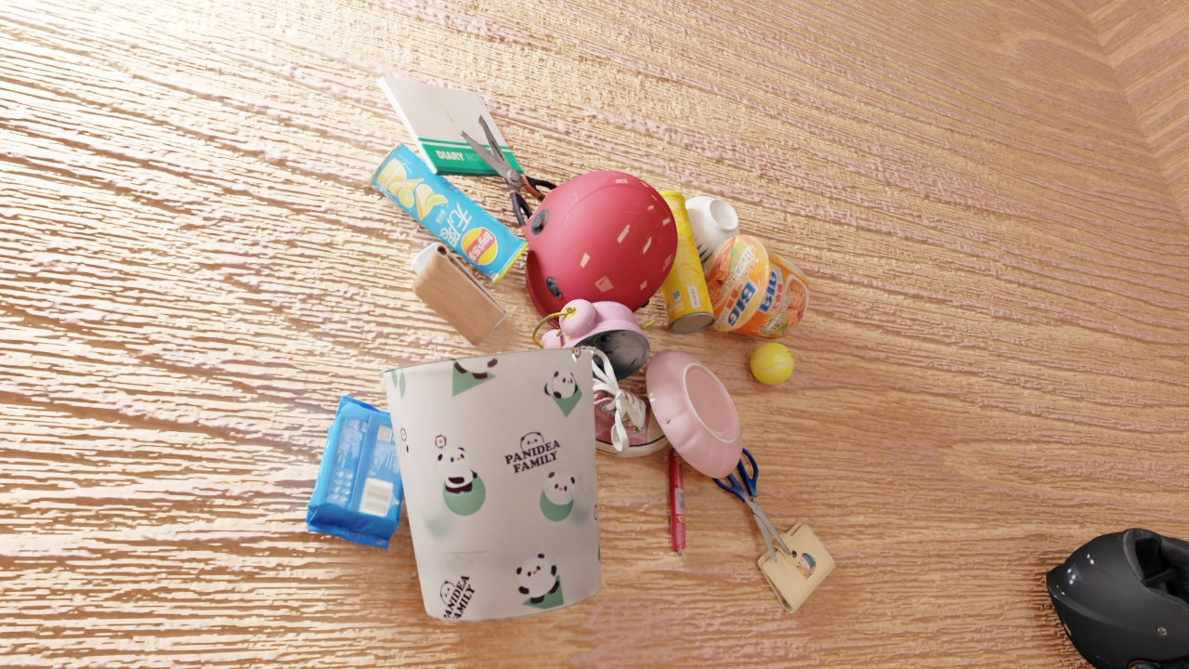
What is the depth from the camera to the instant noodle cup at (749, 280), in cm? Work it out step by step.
Opposite edges: (706, 284), (808, 285)
Actual size across the view ≈ 15.6 cm
Size in pixels = √((808 − 706)² + (285 − 284)²) = 102 px
Focal length ≈ 850 px
Depth = focal length × actual size ÷ size in pixels = 850 × 15.6 ÷ 102 = 130.0 cm
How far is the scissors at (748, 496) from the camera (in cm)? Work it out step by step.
Opposite edges: (731, 472), (793, 553)
Actual size across the view ≈ 14.2 cm
Size in pixels = √((793 − 731)² + (553 − 472)²) = 102 px
Depth = focal length × actual size ÷ size in pixels = 850 × 14.2 ÷ 102 = 118.3 cm
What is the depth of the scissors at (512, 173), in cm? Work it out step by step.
Opposite edges: (465, 132), (539, 200)
Actual size across the view ≈ 14.2 cm
Size in pixels = √((539 − 465)² + (200 − 132)²) = 100 px
Depth = focal length × actual size ÷ size in pixels = 850 × 14.2 ÷ 100 = 120.7 cm
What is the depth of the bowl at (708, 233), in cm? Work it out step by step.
Opposite edges: (688, 199), (705, 261)
Actual size across the view ≈ 10.4 cm
Size in pixels = √((705 − 688)² + (261 − 199)²) = 64 px
Depth = focal length × actual size ÷ size in pixels = 850 × 10.4 ÷ 64 = 138.1 cm
